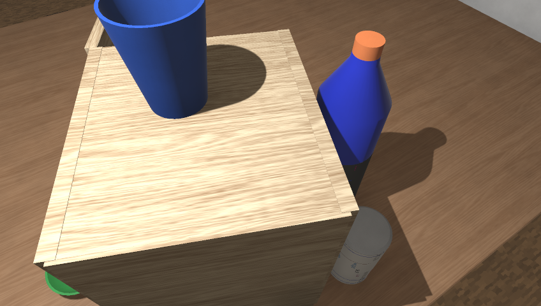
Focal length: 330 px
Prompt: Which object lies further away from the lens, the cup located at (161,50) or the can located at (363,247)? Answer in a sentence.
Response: Of the two, the cup located at (161,50) and the can located at (363,247), the farther is the can.

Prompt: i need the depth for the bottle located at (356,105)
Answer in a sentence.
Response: Seen from the camera, the bottle located at (356,105) lies at a depth of 360 millimeters.

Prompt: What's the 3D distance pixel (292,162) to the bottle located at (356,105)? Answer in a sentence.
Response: The estimated distance from the bottle located at (356,105) to pixel (292,162) is 124 millimeters.

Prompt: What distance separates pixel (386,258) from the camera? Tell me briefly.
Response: The distance between the lens and pixel (386,258) is 511 millimeters.

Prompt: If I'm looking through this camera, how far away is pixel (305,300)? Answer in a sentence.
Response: From where the picture was taken, pixel (305,300) is about 431 millimeters away.

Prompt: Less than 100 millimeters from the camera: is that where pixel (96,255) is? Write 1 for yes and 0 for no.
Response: 0

